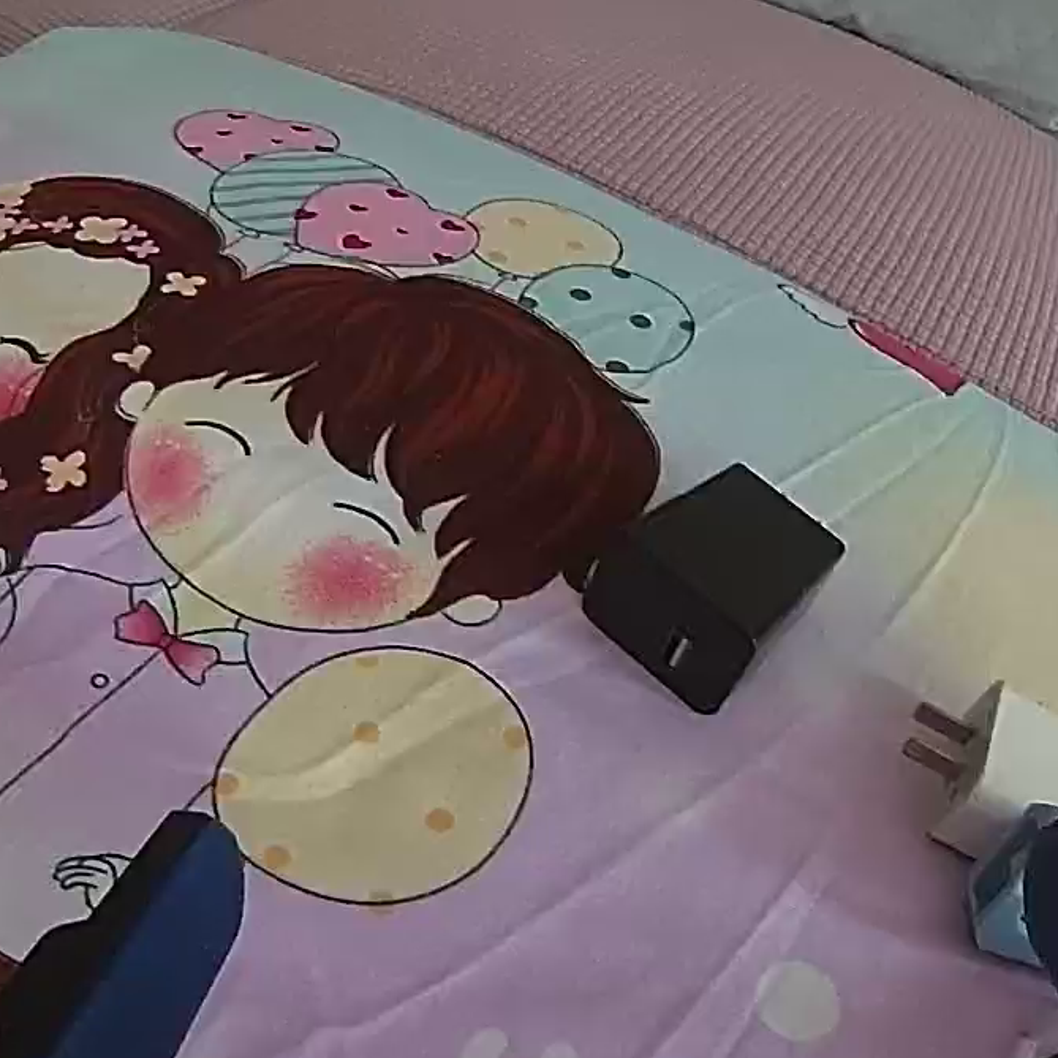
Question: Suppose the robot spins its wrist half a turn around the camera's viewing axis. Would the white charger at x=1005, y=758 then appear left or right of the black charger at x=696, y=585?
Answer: left

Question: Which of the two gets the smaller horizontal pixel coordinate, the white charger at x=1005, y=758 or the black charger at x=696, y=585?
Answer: the black charger

